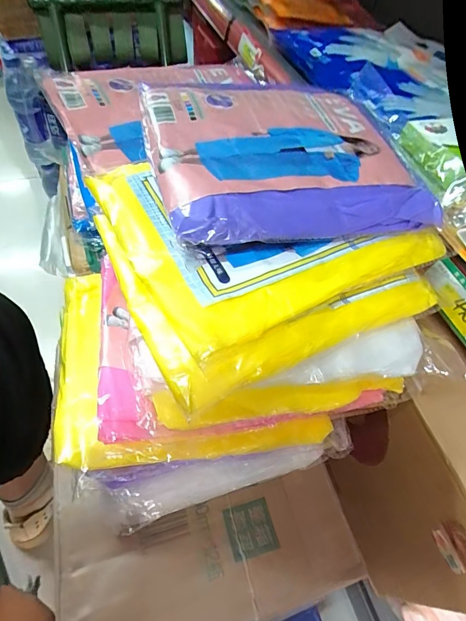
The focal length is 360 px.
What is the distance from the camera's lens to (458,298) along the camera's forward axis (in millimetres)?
320

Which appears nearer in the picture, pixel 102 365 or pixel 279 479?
pixel 102 365

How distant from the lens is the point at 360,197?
0.268 meters

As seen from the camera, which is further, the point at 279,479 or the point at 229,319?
the point at 279,479

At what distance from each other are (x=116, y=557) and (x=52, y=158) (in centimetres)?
87.5

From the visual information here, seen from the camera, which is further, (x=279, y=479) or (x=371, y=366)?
(x=279, y=479)

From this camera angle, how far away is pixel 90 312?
0.332 metres

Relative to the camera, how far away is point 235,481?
316 mm

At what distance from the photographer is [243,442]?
288 mm

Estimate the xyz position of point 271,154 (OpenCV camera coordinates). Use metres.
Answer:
(0.029, -0.121, 0.276)

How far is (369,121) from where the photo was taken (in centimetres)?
33.5

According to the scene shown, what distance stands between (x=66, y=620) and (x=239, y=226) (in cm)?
31.7

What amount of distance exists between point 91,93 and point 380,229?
0.962ft

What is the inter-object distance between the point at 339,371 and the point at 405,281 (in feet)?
0.305

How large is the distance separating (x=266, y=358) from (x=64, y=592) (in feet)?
0.820

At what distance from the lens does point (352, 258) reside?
0.859ft

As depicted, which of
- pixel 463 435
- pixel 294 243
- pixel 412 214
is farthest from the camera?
pixel 463 435

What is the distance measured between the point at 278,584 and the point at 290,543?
0.031 meters

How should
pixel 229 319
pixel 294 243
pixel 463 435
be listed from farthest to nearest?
pixel 463 435 > pixel 294 243 > pixel 229 319

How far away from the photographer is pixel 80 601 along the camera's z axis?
10.81 inches

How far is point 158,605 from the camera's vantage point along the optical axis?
10.96 inches

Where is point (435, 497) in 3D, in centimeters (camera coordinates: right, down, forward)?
(18.8, 17.4, 33.4)

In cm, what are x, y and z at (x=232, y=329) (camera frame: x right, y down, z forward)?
(0.0, 1.1, 21.5)
